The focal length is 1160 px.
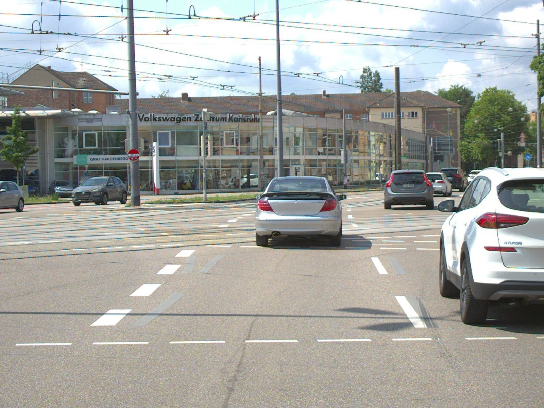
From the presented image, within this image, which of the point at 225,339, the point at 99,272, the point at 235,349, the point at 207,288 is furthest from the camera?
the point at 99,272

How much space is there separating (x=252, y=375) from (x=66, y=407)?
1.83m

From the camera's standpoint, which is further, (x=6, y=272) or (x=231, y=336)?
(x=6, y=272)

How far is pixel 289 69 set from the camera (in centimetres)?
7616

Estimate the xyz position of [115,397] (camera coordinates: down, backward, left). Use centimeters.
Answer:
(133, -804, 108)

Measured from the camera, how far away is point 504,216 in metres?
11.2

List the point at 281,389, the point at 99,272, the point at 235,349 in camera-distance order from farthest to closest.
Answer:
the point at 99,272
the point at 235,349
the point at 281,389

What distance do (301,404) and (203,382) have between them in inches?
42.1

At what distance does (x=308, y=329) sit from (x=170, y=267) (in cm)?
705

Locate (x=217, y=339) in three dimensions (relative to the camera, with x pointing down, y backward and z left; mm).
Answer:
(1272, -11042, 521)

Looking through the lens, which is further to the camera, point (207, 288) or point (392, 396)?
point (207, 288)

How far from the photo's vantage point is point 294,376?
906 cm

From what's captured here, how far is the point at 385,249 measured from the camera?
22394mm

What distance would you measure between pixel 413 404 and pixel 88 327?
16.1ft

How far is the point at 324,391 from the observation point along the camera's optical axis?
8.41 m

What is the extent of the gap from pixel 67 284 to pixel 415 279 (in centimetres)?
502

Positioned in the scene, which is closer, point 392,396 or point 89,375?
point 392,396

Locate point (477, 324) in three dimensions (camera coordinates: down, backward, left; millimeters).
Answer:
(1211, -11830, -2083)

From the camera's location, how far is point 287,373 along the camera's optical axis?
9158 mm

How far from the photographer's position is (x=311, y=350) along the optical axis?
10.5 metres

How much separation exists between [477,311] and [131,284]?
6084 millimetres

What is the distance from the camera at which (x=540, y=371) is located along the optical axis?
30.7ft

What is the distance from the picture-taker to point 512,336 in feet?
36.8
